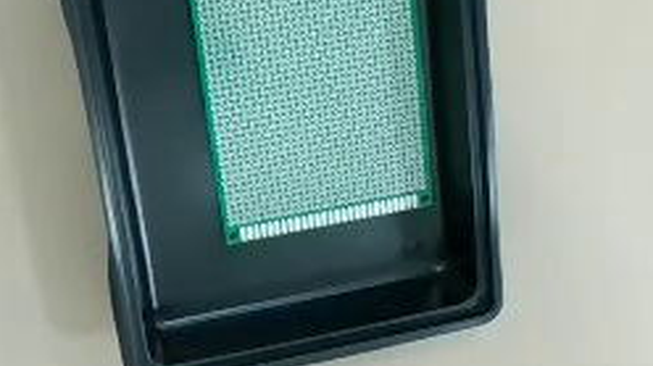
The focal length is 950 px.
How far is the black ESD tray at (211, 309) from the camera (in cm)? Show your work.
Physical size ≈ 13.2 cm
Opposite edges: (88, 112), (485, 59)
Size in pixels = √((485 - 88)² + (112 - 59)²) = 401 px
Depth = focal length · physical size / size in pixels = 950 · 13.2 / 401 = 31.3 cm
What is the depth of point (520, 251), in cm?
37.5
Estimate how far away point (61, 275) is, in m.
0.332
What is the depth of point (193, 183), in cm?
33.2
